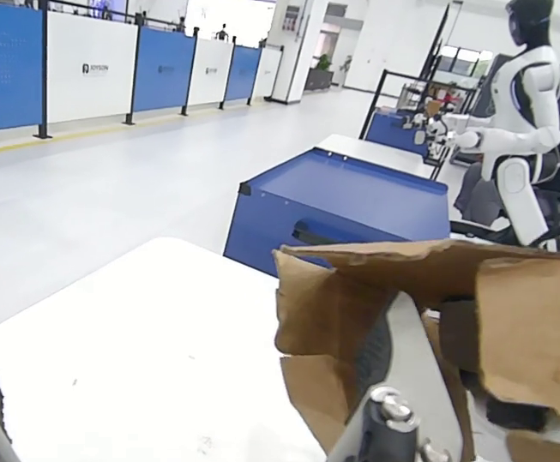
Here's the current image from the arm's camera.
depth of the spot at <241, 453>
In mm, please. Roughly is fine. 418 mm.
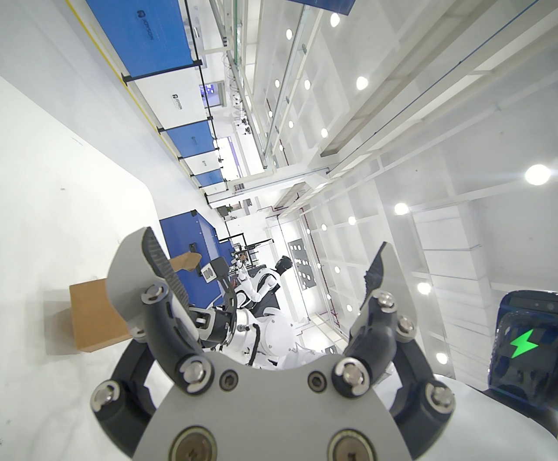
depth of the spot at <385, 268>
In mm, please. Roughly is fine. 96 mm.
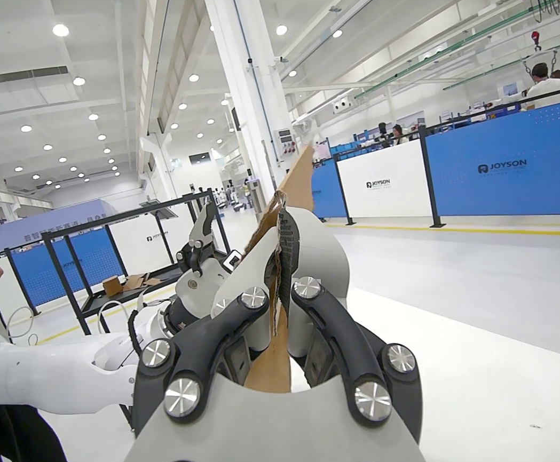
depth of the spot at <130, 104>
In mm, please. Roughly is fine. 4829 mm.
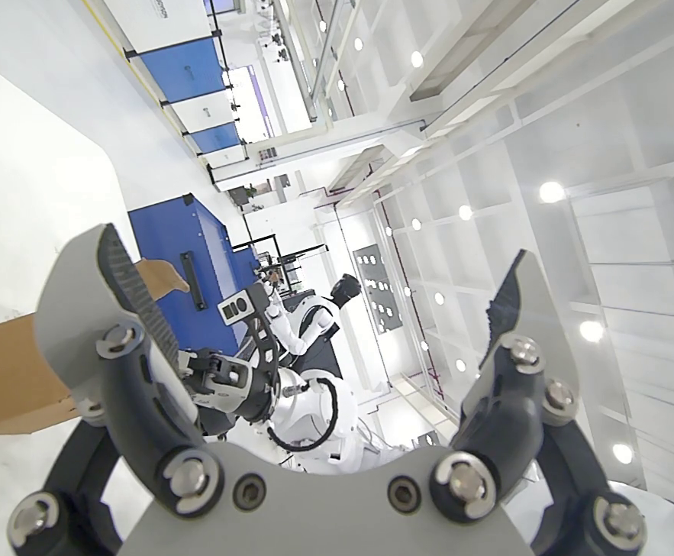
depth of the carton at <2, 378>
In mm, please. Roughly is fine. 269 mm.
